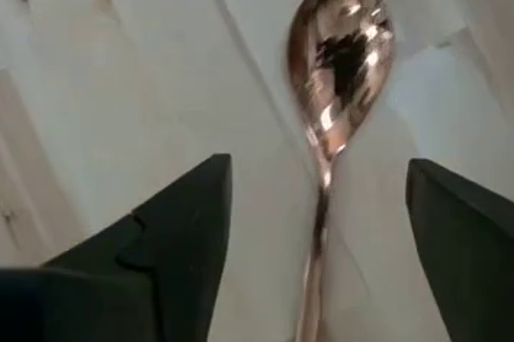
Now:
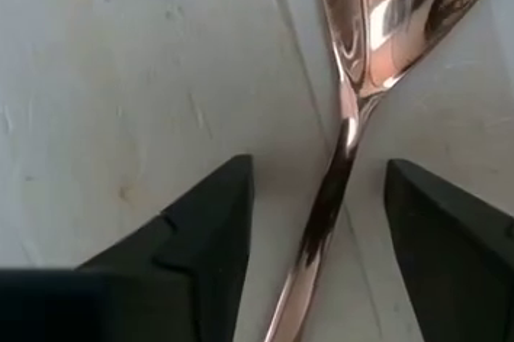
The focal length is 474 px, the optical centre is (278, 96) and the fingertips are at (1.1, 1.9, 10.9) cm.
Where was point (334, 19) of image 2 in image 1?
[307, 117]
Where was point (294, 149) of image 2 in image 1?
[294, 192]
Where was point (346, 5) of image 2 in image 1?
[313, 112]
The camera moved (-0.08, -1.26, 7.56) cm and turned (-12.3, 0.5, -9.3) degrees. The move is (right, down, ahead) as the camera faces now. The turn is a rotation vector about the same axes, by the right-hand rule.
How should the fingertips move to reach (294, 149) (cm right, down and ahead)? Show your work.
In image 1: (294, 192)
Lens distortion: small
With the camera's turn undone = (294, 192) rotated by (12.3, -0.5, 9.3) degrees = (282, 90)
Disparity in y = 90 − 149 = -59 px
Pixels from centre = 90 − 96 = -6 px
Depth = (focal length × move down − pixels from centre × move ahead) ÷ disparity = (474 × (-1.26) − (-6) × 7.56) ÷ (-59) = (-597.24 − (-45.36)) ÷ (-59) = -551.88 ÷ (-59) = 9.4 cm
Right of the camera = (x − centre x) × depth ÷ focal length = (294 − 278) × 9.4 ÷ 474 = 0.3 cm
Down from the camera = (y − centre y) × depth ÷ focal length = (149 − 96) × 9.4 ÷ 474 = 1.1 cm
From the fingertips = (right, down, depth) − fingertips = (0.3, 1.1, 9.4) − (1.1, 1.9, 10.9) = (-0.8, -0.8, -1.5) cm
Between the fingers? maybe
